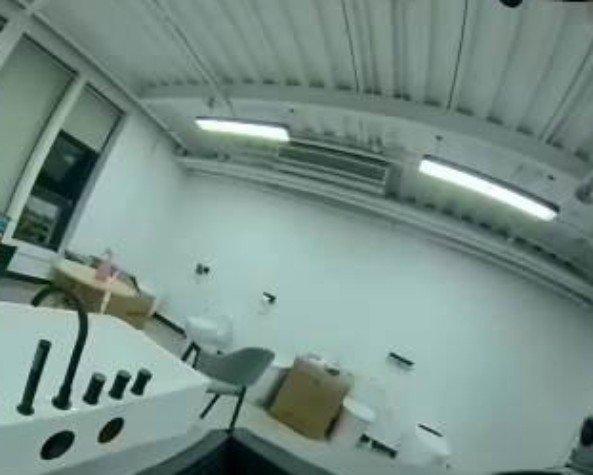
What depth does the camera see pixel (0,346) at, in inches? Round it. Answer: Roughly 28in.
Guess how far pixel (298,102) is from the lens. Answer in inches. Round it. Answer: Roughly 100in.
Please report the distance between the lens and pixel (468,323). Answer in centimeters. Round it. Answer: Roughly 316cm.
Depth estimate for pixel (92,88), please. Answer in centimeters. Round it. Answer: Roughly 290cm.
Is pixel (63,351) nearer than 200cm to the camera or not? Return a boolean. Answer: True
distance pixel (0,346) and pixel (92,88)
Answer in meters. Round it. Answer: Roughly 3.43m.
